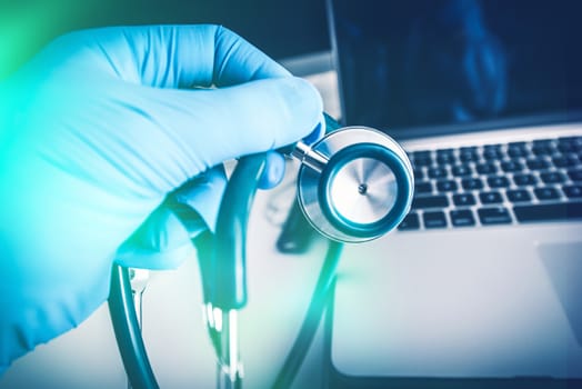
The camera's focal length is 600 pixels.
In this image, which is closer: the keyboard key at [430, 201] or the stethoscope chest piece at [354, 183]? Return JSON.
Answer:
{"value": "stethoscope chest piece"}
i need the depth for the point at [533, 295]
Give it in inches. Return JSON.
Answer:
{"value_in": 12.4}
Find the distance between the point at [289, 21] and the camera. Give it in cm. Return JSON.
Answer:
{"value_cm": 43.4}
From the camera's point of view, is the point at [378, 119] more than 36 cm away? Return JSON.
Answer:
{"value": true}
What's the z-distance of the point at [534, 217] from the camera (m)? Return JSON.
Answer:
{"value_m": 0.357}
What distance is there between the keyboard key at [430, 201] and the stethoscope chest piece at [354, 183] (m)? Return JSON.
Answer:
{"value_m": 0.126}
